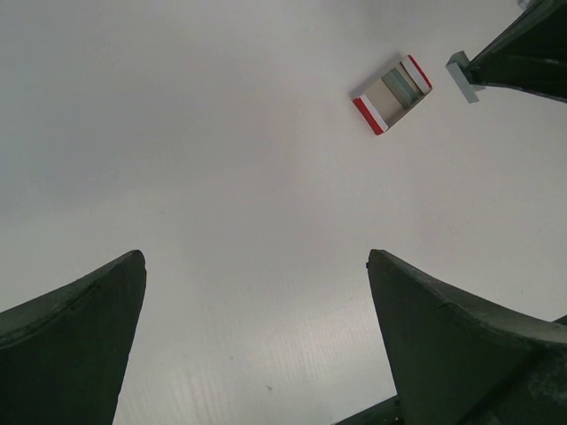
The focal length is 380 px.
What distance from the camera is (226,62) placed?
0.974 ft

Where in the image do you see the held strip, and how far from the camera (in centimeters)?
[463,79], 26.0 centimeters

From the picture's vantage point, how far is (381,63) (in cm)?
34.1

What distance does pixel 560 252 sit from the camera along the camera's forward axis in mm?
398

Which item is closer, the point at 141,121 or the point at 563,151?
the point at 141,121

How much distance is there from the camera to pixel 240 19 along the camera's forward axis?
0.302 meters

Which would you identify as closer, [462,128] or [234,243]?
[234,243]

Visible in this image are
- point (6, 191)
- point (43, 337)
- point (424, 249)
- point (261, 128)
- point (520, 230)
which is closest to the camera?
point (43, 337)

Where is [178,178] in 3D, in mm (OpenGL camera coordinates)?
(-79, 25, -282)

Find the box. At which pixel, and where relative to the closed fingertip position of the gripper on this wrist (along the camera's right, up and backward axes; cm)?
(392, 94), offset (10.5, 12.2, -19.1)

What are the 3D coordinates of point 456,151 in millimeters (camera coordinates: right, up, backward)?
(160, 56, -362)

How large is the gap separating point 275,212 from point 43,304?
0.224 m

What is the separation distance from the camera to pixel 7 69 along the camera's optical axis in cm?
24.9

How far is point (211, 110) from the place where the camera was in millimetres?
292

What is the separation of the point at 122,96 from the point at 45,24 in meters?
0.070

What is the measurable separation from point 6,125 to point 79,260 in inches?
4.10

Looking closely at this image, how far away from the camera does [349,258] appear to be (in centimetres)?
32.5

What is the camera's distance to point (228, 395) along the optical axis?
0.947 feet

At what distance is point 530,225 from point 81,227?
404 mm
